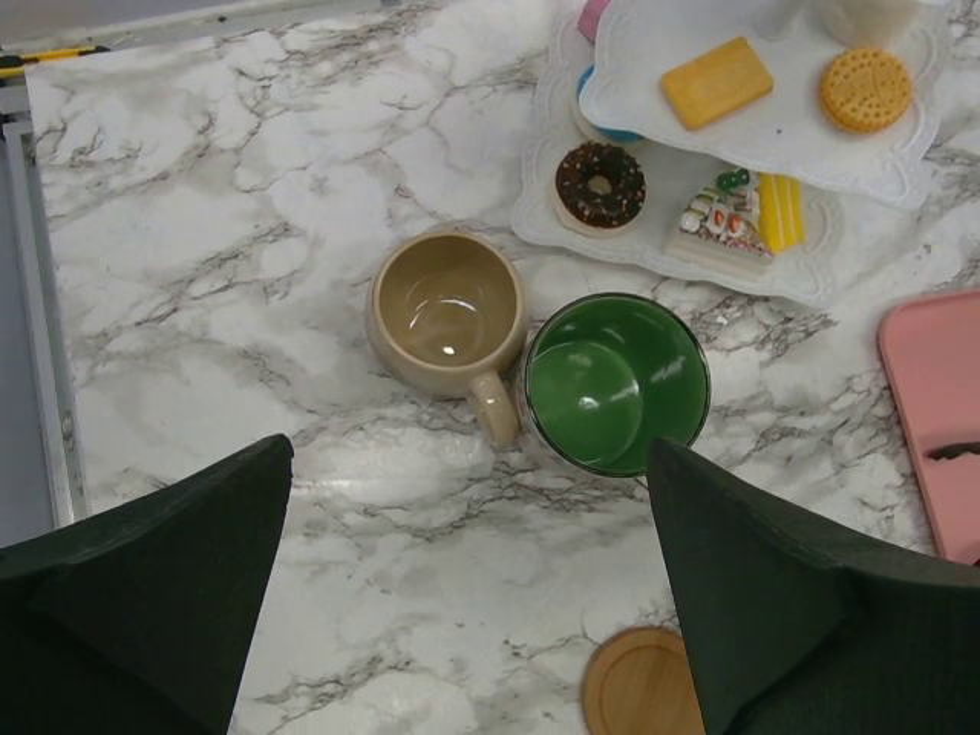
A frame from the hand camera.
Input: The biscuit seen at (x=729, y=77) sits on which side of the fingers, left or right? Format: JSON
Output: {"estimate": "right"}
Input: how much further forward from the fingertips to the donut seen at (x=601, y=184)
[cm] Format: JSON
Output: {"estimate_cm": 30.4}
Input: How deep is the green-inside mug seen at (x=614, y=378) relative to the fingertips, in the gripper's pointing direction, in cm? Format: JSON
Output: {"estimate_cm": 18.8}
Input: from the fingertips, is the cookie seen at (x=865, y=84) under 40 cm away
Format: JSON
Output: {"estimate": true}
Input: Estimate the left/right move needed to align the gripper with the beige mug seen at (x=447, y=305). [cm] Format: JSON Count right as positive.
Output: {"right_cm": -2.6}
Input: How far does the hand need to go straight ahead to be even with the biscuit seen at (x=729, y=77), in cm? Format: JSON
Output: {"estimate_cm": 25.4}
